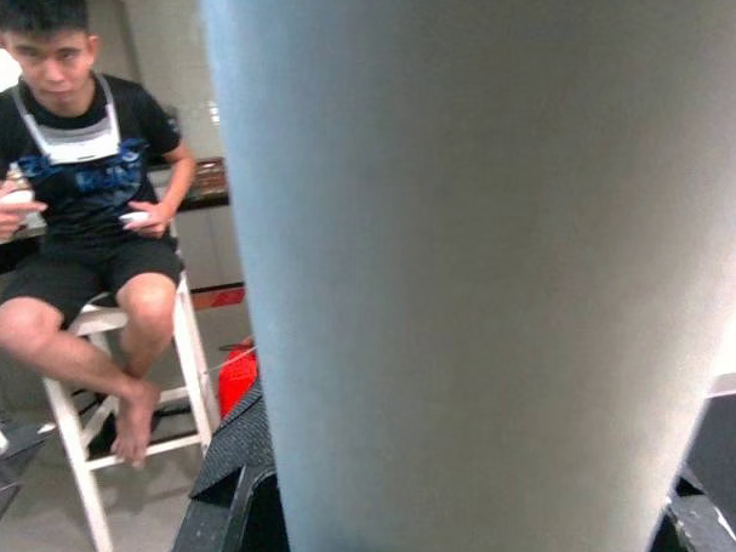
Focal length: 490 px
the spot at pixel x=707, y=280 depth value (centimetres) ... 4.4
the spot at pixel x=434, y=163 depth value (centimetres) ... 4.0
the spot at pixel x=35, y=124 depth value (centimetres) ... 120.0
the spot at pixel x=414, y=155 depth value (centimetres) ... 4.0
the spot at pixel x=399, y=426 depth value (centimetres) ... 5.1
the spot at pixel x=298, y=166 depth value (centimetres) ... 4.4
